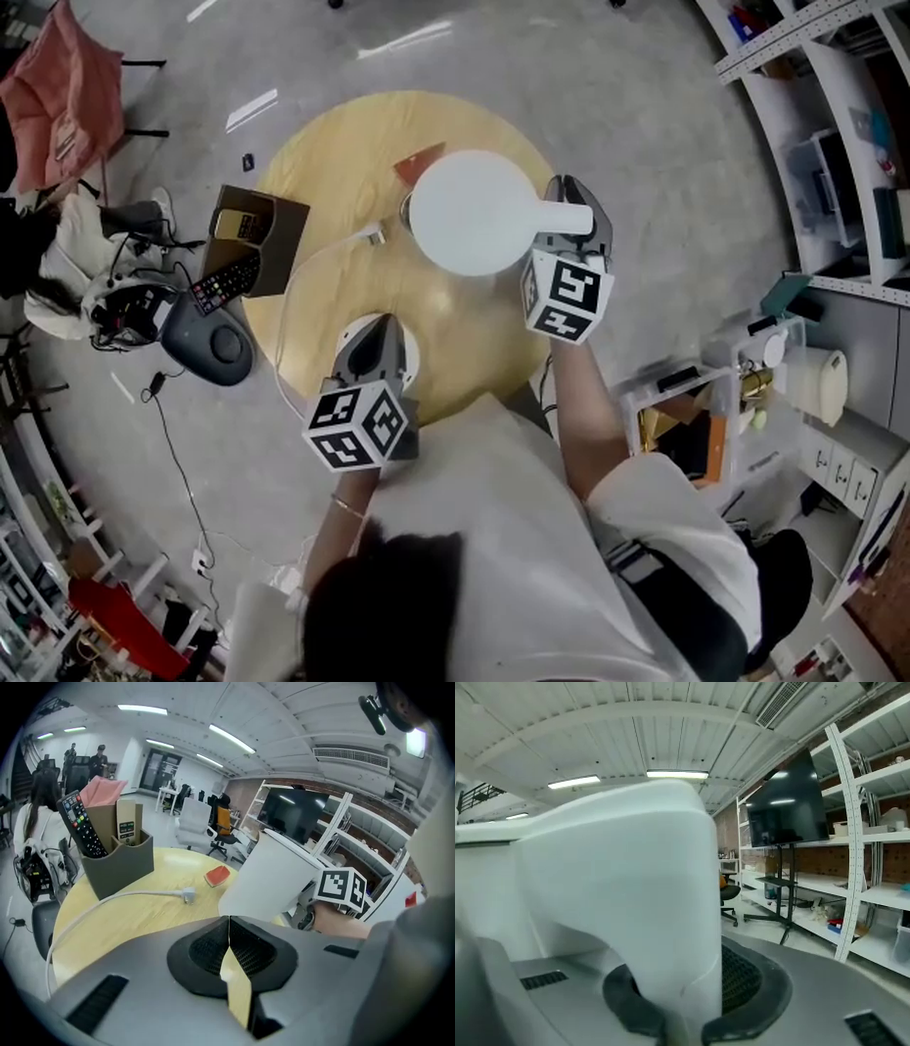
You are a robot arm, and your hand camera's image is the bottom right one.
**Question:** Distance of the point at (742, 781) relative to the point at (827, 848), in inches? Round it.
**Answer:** Estimated: 117 in.

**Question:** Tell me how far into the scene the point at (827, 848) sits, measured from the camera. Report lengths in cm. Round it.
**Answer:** Looks like 131 cm.

